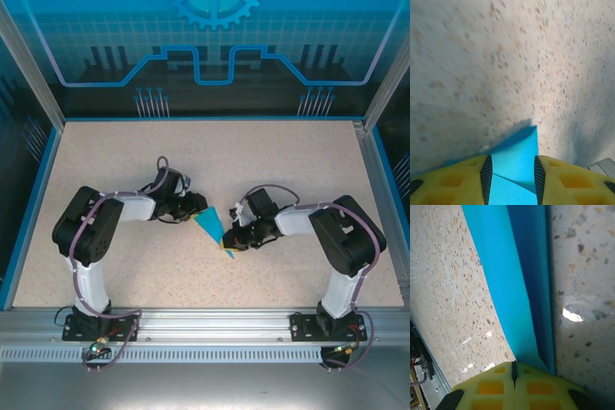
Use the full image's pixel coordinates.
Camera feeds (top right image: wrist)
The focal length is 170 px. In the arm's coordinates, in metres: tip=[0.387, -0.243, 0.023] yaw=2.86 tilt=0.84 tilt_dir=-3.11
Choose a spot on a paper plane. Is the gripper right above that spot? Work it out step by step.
Paper plane: pixel (514, 175)
Where the gripper would land: (497, 154)
Gap right in the image ≈ 0.015 m
Gap up in the image ≈ -0.023 m
Image right, in the arm's axes = (cos(yaw), sin(yaw)) = (cos(2.86), sin(2.86)) = (-0.961, 0.278)
Image up, in the arm's axes = (-sin(yaw), cos(yaw)) = (-0.278, -0.961)
Move = gap right · image right + gap up · image up = 0.015 · (-0.961, 0.278) + (-0.023) · (-0.278, -0.961) = (-0.008, 0.026) m
New position = tip + move = (0.387, -0.243) + (-0.008, 0.026) = (0.379, -0.217) m
Distance to move = √((-0.008)² + 0.026²) = 0.027 m
Lined up (within 0.02 m)? 0.027 ≥ 0.02, so no
